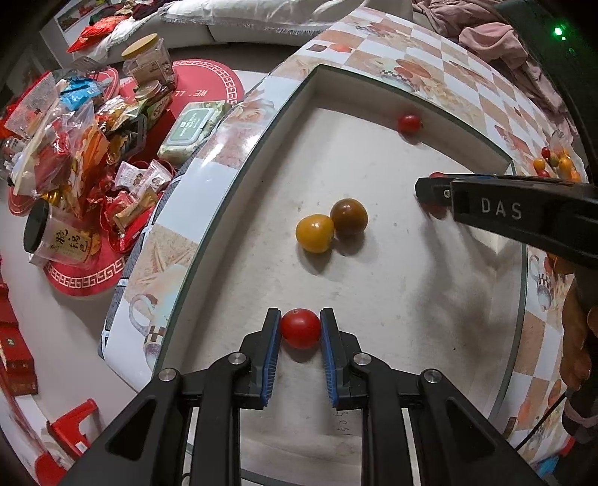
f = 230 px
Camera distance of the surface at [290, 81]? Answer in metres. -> ~0.189 metres
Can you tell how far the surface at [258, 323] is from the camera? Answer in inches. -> ~5.1 inches
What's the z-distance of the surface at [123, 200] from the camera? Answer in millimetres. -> ~305 millimetres
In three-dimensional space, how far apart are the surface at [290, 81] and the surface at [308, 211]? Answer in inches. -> ~6.2 inches
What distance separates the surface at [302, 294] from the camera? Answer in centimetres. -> ~13.4 centimetres
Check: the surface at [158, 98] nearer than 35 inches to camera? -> yes
